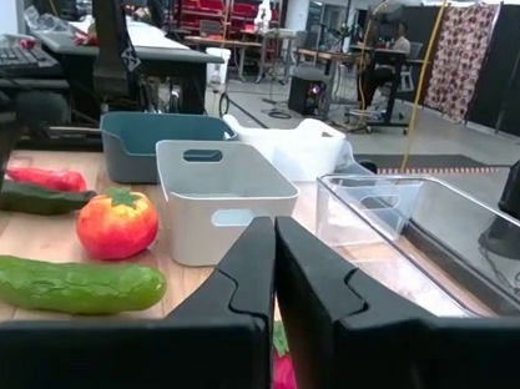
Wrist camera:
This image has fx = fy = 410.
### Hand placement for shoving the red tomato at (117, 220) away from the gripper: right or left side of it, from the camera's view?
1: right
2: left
1

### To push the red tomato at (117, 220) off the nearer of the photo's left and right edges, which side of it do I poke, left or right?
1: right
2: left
1

